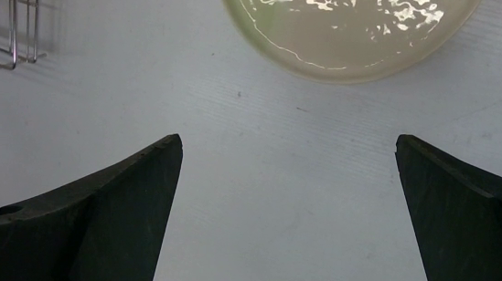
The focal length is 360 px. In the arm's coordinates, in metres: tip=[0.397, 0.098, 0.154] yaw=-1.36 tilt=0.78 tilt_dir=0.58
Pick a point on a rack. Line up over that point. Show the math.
Rack: at (17, 49)
Going straight down, the gripper lands at: (354, 92)
Error right in the picture ≈ -0.407 m
Error up in the picture ≈ 0.038 m
Picture right, in the arm's axes = (cos(yaw), sin(yaw)) = (cos(-1.36), sin(-1.36)) = (0.209, -0.978)
Picture up, in the arm's axes = (-sin(yaw), cos(yaw)) = (0.978, 0.209)
Move = error right * picture right + error up * picture up = -0.407 * (0.209, -0.978) + 0.038 * (0.978, 0.209) = (-0.048, 0.406) m
New position = tip + move = (0.397, 0.098) + (-0.048, 0.406) = (0.349, 0.504) m
Length of the move = sqrt((-0.048)^2 + 0.406^2) = 0.409 m
Lined up already (within 0.02 m)? 0.409 >= 0.02, so no
